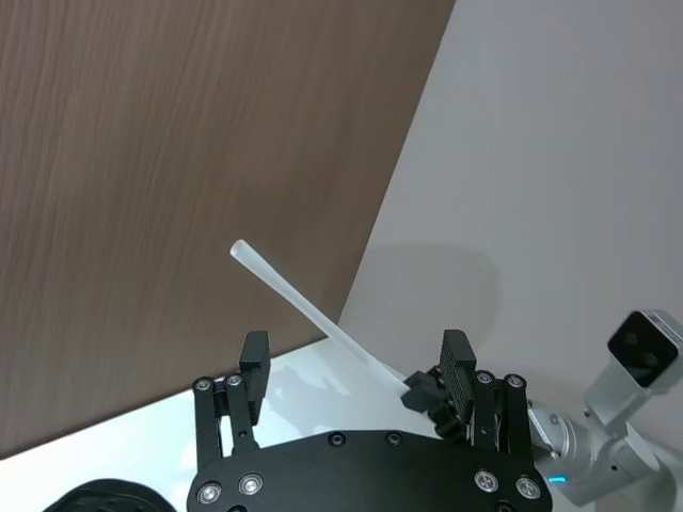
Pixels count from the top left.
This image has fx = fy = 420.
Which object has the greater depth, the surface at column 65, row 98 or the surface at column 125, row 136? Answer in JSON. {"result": "surface at column 125, row 136"}
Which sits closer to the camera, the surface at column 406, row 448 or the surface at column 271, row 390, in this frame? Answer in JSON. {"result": "surface at column 406, row 448"}
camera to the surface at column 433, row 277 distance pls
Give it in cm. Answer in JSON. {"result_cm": 72.7}
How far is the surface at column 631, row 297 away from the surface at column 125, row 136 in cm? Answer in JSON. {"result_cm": 63.9}
